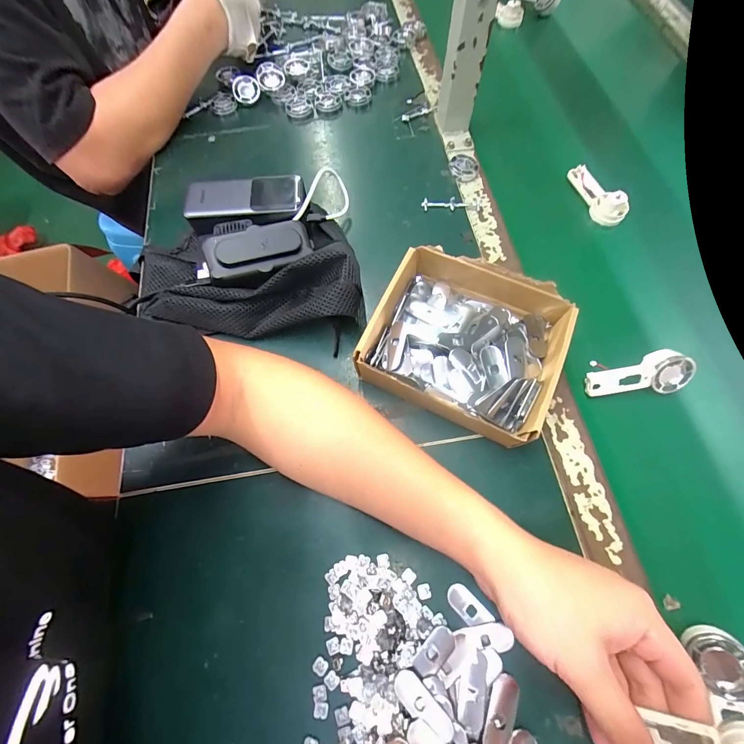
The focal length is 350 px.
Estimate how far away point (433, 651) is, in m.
0.265
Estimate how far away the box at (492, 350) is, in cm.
33.8
